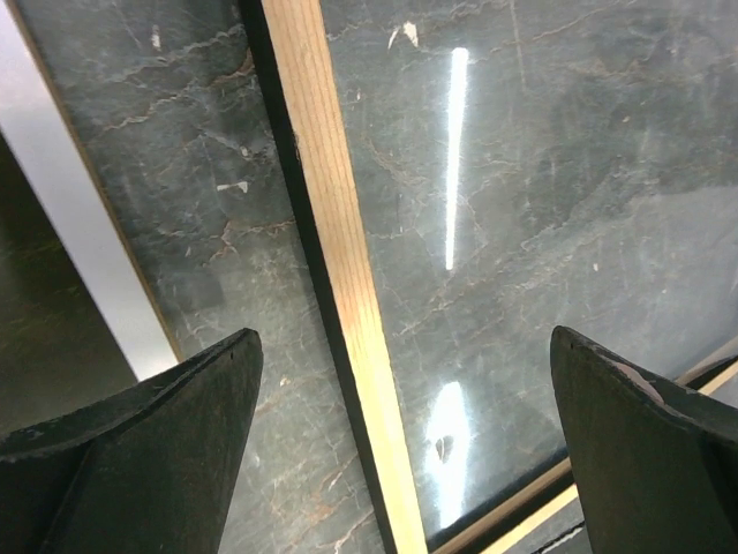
Depth reading at pixel [235, 110]?
1) 5.7 inches
2) 2.8 inches
Answer: 1
Compute the depth of pixel [587, 407] in camera coordinates.
1) 7.4 inches
2) 4.4 inches
Answer: 2
At what distance from the camera does pixel [707, 372] appear?
1) 8.5 inches
2) 14.7 inches
Answer: 2
Work out whether pixel [710, 364] or pixel [125, 177] is the more distant one.
1) pixel [710, 364]
2) pixel [125, 177]
Answer: 1
what depth is pixel [242, 125] at
1) 3.0 inches
2) 5.8 inches
3) 10.9 inches
Answer: 2
Camera distance of pixel [645, 209]?
1) 10.0 inches
2) 7.1 inches
Answer: 1
